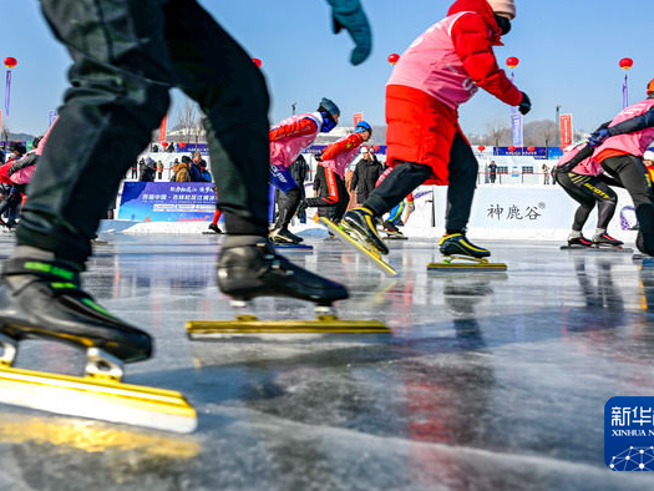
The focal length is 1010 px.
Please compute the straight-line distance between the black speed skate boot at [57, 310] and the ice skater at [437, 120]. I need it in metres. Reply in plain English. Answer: approx 3.28 m
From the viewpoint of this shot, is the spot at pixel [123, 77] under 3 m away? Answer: yes
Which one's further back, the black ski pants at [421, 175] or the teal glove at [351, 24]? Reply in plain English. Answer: The black ski pants is the farther one.
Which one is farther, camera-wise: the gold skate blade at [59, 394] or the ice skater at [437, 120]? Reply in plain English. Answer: The ice skater.
